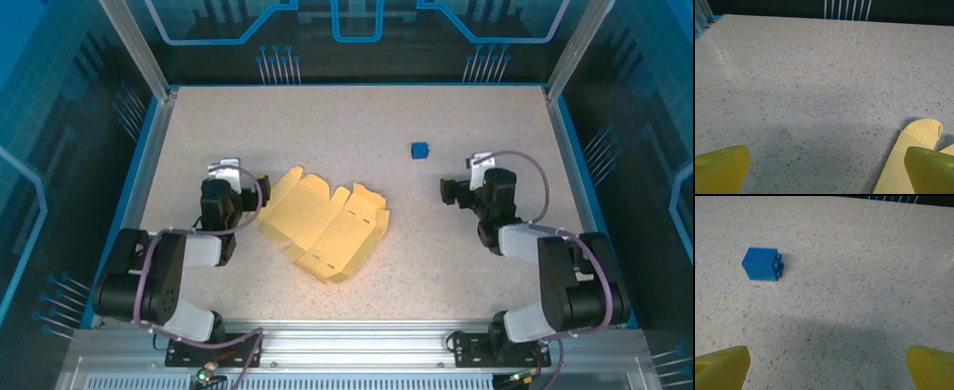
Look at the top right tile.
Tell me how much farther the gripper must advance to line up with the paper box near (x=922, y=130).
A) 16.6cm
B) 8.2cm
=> B) 8.2cm
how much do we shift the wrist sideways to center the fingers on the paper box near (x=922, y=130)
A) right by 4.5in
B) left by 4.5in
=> A) right by 4.5in
